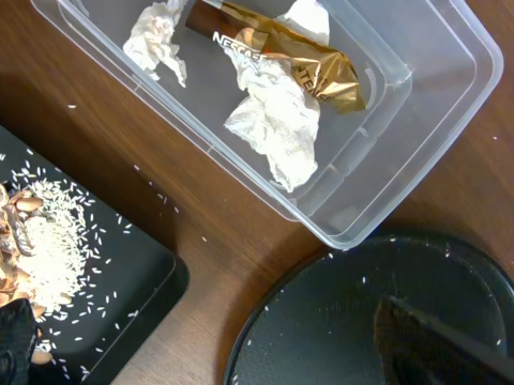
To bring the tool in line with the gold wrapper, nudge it right.
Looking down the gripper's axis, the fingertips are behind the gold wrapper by 0.239 m.
